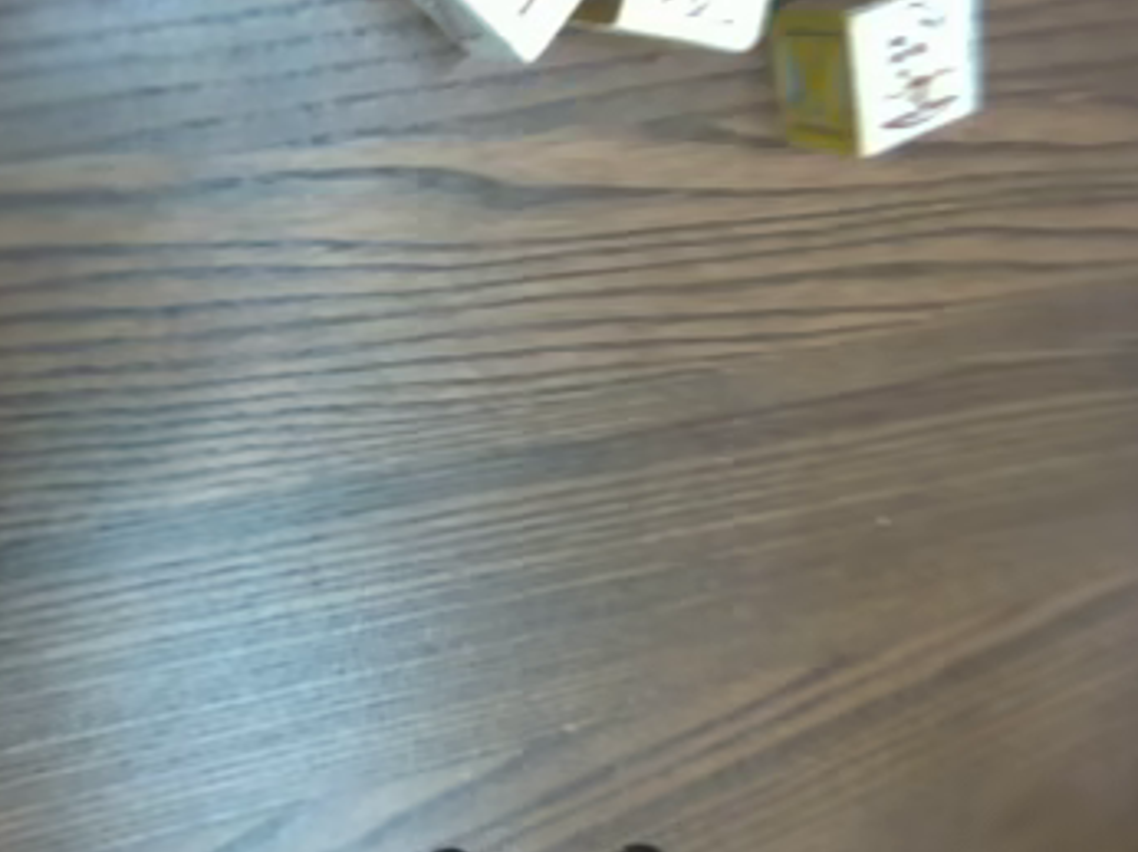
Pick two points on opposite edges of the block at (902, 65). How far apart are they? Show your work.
True size ≈ 4.2 cm
Edge pixels: (778, 77), (977, 59)
Size in pixels = √((977 - 778)² + (77 - 59)²) = 200 px
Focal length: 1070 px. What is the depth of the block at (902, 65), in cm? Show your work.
Distance from the camera = focal length · true size / size in pixels = 1070 · 4.2 / 200 = 22.5 cm
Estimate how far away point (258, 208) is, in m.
0.211
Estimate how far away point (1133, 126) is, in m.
0.295
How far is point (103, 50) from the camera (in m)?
0.189
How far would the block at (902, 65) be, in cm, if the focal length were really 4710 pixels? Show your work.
Distance from the camera = focal length · true size / size in pixels = 4710 · 4.2 / 200 = 98.9 cm
